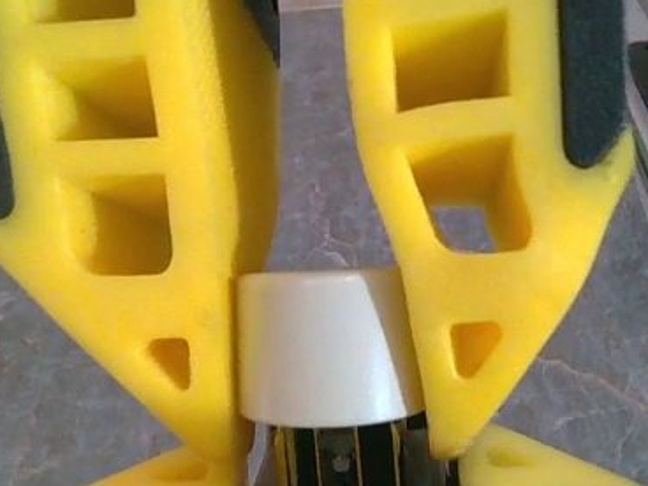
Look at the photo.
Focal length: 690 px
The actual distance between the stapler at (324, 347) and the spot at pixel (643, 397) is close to 242 mm.
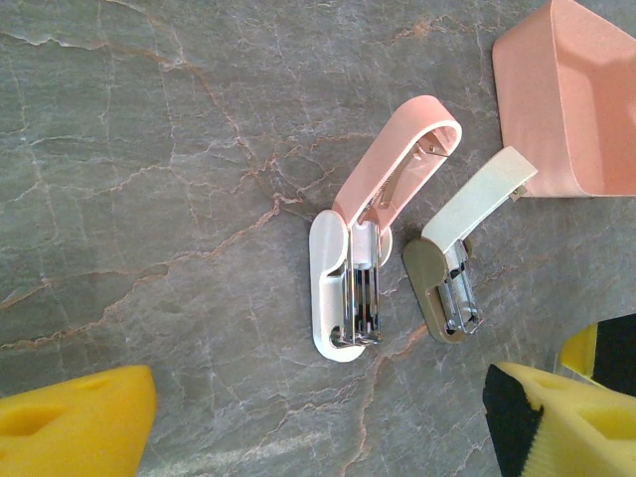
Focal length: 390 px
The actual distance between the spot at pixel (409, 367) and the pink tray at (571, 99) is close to 295 mm.
